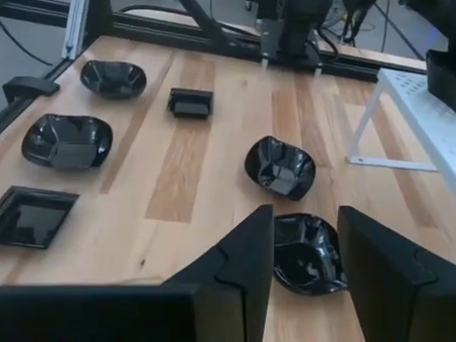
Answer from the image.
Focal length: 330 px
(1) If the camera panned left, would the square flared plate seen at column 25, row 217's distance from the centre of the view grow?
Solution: no
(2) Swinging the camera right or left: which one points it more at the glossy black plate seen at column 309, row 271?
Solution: right
